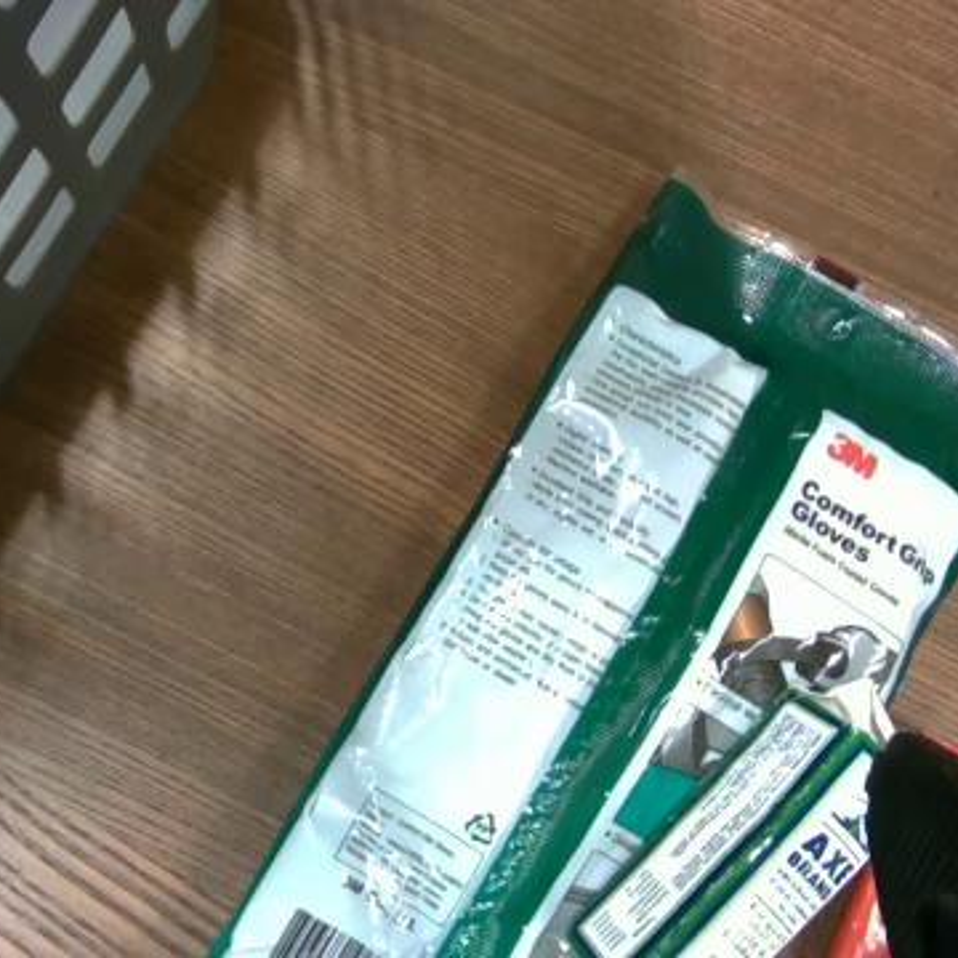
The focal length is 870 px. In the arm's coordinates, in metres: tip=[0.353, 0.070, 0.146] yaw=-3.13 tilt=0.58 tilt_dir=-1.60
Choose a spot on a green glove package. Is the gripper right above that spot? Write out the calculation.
Green glove package: at (725, 528)
Where the gripper would land: (409, 668)
Error right in the image ≈ 0.086 m
Error up in the image ≈ 0.039 m
Image right, in the arm's axes = (cos(yaw), sin(yaw)) = (cos(-3.13), sin(-3.13)) = (-1.000, -0.012)
Image up, in the arm's axes = (-sin(yaw), cos(yaw)) = (0.012, -1.000)
Move = error right × image right + error up × image up = 0.086 × (-1.000, -0.012) + 0.039 × (0.012, -1.000) = (-0.086, -0.040) m
New position = tip + move = (0.353, 0.070) + (-0.086, -0.040) = (0.267, 0.030) m
Distance to move = √((-0.086)² + (-0.040)²) = 0.095 m
Lined up (within 0.02 m)? 0.095 ≥ 0.02, so no
